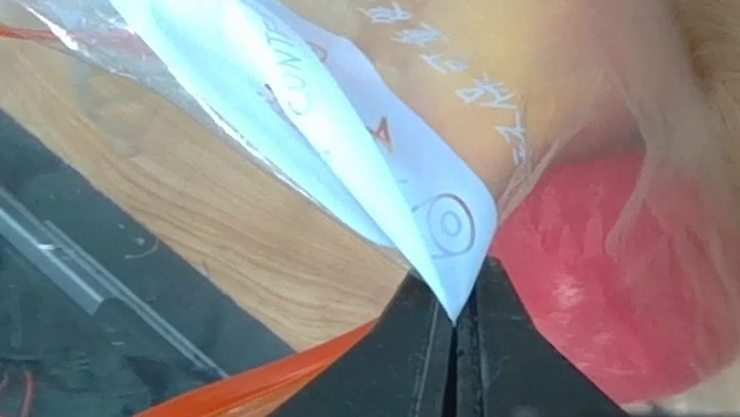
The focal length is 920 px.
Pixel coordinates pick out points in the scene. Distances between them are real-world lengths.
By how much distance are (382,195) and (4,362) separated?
34.7 cm

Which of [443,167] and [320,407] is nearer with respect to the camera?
[320,407]

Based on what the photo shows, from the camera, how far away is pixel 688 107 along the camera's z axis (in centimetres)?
29.0

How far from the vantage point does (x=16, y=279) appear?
437 millimetres

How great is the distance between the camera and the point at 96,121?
0.422 m

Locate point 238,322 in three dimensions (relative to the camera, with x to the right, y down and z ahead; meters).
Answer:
(-0.053, 0.047, 0.388)

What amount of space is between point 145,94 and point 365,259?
128 mm

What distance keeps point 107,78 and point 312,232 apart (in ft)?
0.412

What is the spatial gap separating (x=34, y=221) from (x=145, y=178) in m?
0.067

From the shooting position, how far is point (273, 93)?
12.7 cm

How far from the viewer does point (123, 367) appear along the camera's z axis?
0.411m

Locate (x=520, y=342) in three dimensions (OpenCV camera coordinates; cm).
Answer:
(1.7, 1.5, 10.3)

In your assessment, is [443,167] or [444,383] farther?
[443,167]

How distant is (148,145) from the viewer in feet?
1.339

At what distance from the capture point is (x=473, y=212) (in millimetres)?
123

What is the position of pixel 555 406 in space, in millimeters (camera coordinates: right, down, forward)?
(17, 18, 85)

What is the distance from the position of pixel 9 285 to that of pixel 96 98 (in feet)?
0.310

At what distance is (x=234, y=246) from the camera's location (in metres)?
0.388

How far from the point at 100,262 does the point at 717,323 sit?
0.267 metres

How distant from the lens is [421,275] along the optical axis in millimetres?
123
